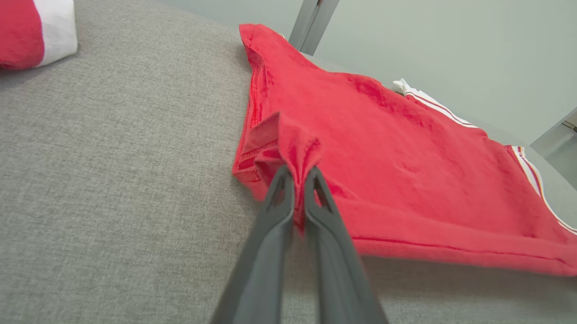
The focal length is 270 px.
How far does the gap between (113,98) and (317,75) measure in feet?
0.709

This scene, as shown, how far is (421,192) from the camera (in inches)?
9.38

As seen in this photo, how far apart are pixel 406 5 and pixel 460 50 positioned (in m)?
0.218

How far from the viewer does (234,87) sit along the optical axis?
0.241 meters

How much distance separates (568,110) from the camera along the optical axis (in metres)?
0.879

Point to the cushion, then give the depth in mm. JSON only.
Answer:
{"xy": [76, 163], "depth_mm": 142}

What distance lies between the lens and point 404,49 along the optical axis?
2.286 feet

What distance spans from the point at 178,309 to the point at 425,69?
2.731ft

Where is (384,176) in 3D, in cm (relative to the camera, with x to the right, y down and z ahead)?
(8.5, 1.3, 23.4)

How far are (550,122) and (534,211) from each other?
931 millimetres

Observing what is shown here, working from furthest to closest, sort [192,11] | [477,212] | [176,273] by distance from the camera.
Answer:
[192,11] > [477,212] > [176,273]

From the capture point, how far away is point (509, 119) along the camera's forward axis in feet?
2.941

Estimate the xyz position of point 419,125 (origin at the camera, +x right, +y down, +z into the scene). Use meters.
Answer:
(0.163, -0.046, 0.330)

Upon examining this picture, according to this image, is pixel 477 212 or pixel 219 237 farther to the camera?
pixel 477 212

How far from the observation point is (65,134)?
5.91 inches

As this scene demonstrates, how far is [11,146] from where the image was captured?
134 mm

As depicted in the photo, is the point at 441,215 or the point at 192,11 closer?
the point at 441,215

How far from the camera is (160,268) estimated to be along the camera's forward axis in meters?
0.127
